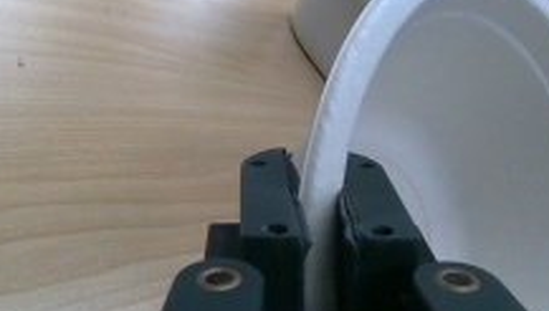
Q1. Which is more close to camera, pixel x=97, y=112 or the spot near x=479, y=190?
A1. the spot near x=479, y=190

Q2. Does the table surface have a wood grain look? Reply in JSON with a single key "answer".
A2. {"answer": "yes"}

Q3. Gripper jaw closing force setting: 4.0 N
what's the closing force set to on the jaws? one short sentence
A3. The jaw closing force is set to 4.0 N.

Q4. Distance of pixel x=418, y=299 from the lens? No need to be exact.
A4. 74mm

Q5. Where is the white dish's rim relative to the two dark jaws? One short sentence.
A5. The rim is between the two dark jaws.

Q6. Pick the nearer of pixel x=527, y=112 and pixel x=216, y=289.
A6. pixel x=216, y=289

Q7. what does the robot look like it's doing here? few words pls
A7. gripping a white dish by its rim

